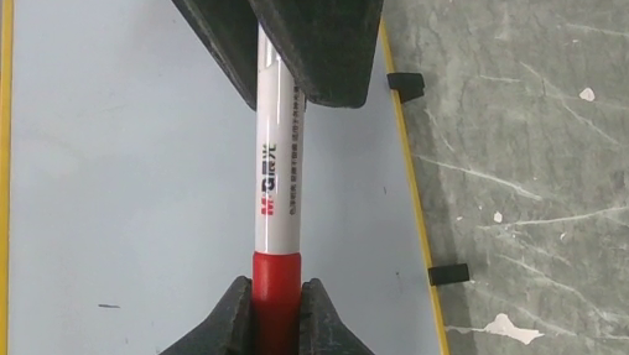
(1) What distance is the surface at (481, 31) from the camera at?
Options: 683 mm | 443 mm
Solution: 443 mm
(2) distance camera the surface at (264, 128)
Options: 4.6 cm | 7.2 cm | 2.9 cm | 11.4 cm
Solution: 11.4 cm
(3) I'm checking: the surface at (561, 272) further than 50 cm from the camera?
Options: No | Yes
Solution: No
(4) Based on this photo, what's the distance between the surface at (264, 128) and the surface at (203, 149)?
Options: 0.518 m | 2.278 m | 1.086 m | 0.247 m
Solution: 0.247 m
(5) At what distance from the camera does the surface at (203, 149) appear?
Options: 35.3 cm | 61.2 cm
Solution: 35.3 cm
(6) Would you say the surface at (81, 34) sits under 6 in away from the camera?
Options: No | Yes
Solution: No
